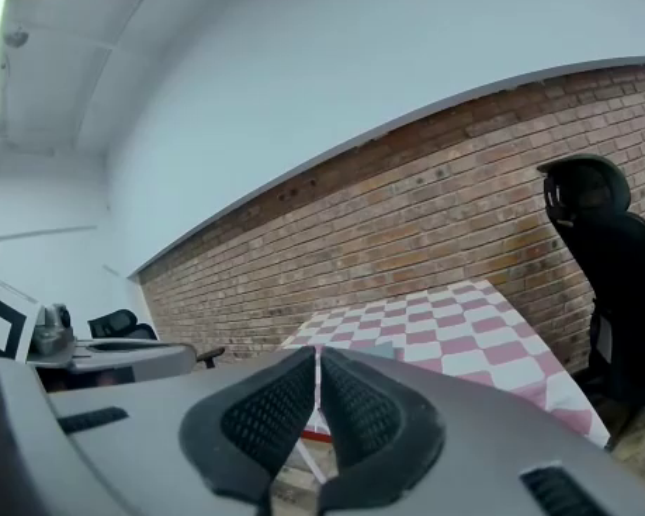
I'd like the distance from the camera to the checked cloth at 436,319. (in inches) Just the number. 23.8
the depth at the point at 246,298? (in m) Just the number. 1.300
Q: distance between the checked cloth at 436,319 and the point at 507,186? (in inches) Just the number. 23.3
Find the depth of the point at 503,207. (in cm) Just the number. 66.8
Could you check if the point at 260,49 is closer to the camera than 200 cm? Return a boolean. true
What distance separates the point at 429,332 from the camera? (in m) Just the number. 0.557
